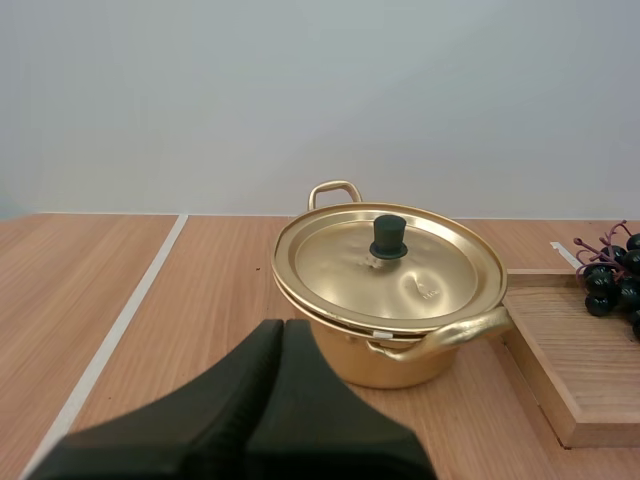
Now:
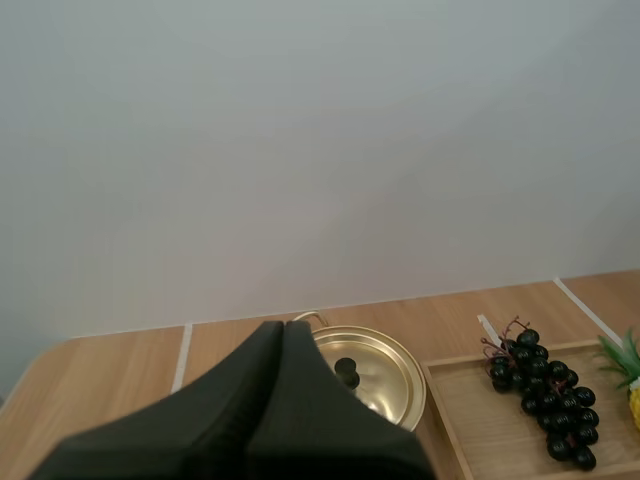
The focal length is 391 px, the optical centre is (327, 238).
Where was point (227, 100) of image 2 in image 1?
out of view
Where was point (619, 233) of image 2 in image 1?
out of view
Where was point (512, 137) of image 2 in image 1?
out of view
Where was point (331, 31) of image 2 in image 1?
out of view
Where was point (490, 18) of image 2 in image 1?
out of view
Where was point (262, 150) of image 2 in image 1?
out of view
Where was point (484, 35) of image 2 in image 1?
out of view
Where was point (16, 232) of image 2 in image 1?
out of view
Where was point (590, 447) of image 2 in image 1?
out of view
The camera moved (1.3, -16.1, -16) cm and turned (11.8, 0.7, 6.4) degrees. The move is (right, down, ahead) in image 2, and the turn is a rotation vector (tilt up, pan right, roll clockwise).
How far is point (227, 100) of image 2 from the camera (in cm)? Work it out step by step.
Match in image 1: out of view, so can't triangulate
Depth by eye ≈ 48.1 cm
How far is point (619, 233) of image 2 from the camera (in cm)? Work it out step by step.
Match in image 1: out of view, so can't triangulate
Depth by eye ≈ 62.0 cm
